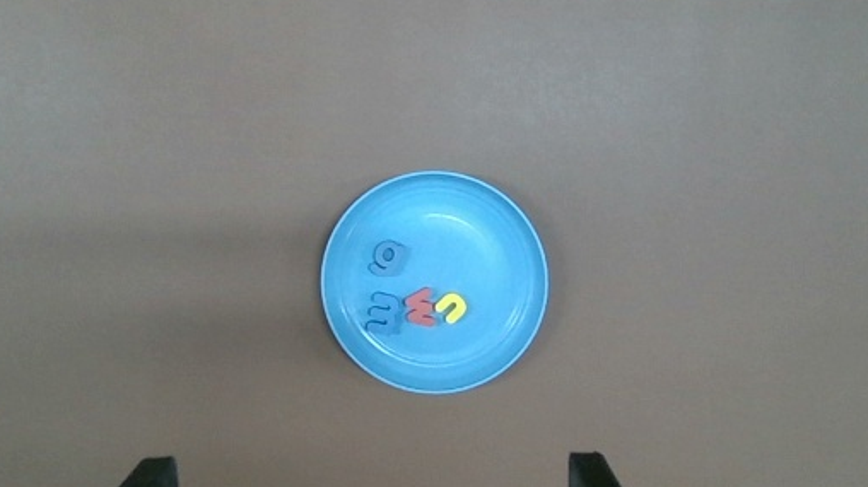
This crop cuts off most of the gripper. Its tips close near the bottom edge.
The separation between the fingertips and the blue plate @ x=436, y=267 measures forty-three centimetres.
